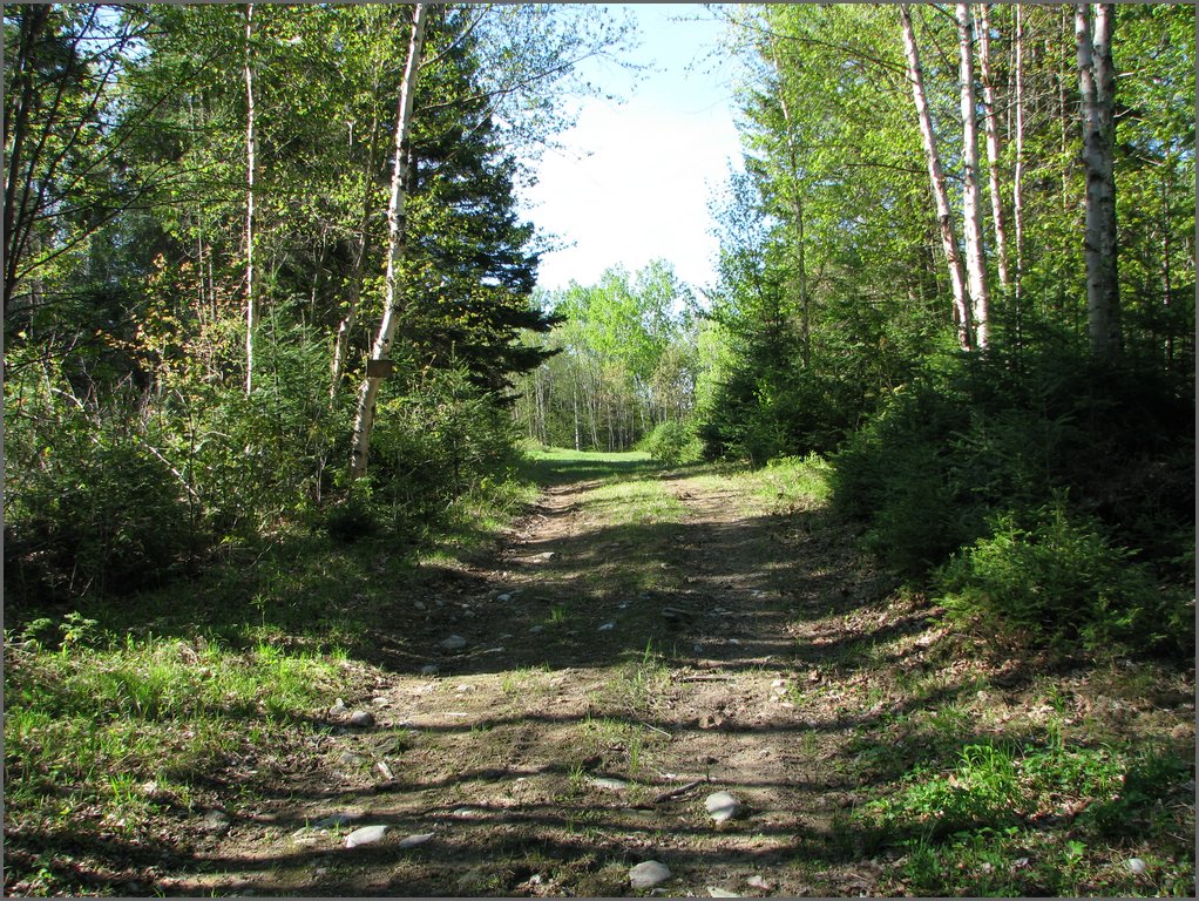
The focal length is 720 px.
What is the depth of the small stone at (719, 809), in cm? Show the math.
Edge pixels: (707, 814), (736, 799)
Physical size ≈ 16.8 cm
Size in the image = √((736 - 707)² + (814 - 799)²) = 33 px
Depth = focal length × physical size / size in the image = 720 × 16.8 / 33 = 366.5 cm
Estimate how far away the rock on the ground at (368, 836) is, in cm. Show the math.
Edge pixels: (344, 839), (386, 832)
Physical size ≈ 21.1 cm
Size in the image = √((386 - 344)² + (839 - 832)²) = 43 px
Depth = focal length × physical size / size in the image = 720 × 21.1 / 43 = 353.3 cm
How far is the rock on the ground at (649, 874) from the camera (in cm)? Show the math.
Edge pixels: (629, 882), (670, 869)
Physical size ≈ 18.6 cm
Size in the image = √((670 - 629)² + (882 - 869)²) = 43 px
Depth = focal length × physical size / size in the image = 720 × 18.6 / 43 = 311.4 cm
